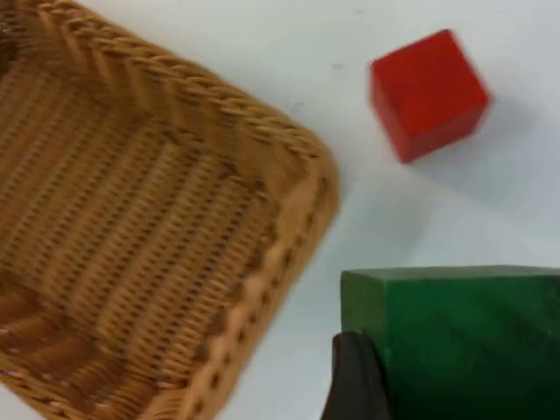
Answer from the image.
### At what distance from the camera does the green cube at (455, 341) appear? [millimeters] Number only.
99

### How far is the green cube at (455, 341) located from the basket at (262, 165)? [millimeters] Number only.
223

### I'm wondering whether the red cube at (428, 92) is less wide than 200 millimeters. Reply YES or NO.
YES

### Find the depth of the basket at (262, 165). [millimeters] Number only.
311

